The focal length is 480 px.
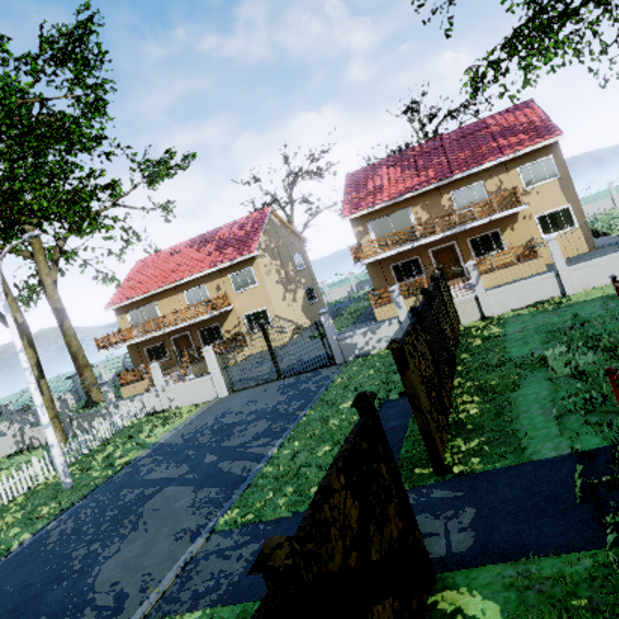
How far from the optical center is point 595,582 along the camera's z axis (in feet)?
18.4

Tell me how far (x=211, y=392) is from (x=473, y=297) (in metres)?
13.3

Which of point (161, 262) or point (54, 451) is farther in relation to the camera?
point (161, 262)

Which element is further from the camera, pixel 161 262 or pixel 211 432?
pixel 161 262

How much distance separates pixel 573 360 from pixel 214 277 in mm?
26942

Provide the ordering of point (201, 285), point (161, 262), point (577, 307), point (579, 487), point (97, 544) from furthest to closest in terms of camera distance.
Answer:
point (161, 262) → point (201, 285) → point (577, 307) → point (97, 544) → point (579, 487)

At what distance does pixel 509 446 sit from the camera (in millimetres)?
9146

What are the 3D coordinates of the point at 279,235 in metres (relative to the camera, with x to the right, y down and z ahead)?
(-2.38, -6.07, 38.24)

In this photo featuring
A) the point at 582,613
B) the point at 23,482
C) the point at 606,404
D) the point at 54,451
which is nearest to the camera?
the point at 582,613

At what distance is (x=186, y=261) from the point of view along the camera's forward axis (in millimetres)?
37019

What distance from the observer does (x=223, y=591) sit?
8543 mm

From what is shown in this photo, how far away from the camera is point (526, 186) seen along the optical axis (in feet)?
88.4

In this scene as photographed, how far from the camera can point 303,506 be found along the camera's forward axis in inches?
396

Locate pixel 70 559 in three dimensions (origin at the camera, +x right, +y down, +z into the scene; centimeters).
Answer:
(-559, 576, 1230)

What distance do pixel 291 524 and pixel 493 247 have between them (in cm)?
2314

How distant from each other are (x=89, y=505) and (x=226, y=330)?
20223 mm

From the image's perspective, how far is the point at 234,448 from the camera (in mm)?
15852

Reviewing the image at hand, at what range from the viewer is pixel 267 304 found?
3393 cm

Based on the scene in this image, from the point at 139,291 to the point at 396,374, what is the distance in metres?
26.1

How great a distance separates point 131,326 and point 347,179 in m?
19.9

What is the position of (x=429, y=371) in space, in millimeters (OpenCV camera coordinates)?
(2733, 1334, 11032)

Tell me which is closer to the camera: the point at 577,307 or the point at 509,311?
the point at 577,307

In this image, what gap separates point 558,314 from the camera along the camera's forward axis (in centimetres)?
1617
